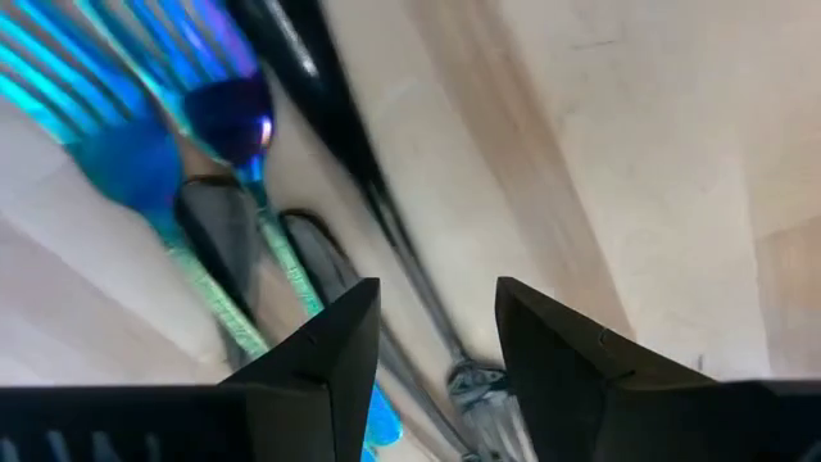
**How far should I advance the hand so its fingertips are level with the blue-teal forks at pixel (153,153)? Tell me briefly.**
Around 0.7 cm to go.

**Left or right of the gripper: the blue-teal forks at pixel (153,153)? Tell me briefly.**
Left, as far as I can tell.

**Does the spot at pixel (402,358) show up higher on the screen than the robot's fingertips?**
No.

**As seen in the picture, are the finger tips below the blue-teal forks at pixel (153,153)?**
Yes.

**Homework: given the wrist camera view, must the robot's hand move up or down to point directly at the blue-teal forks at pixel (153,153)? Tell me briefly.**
Nudge it up.

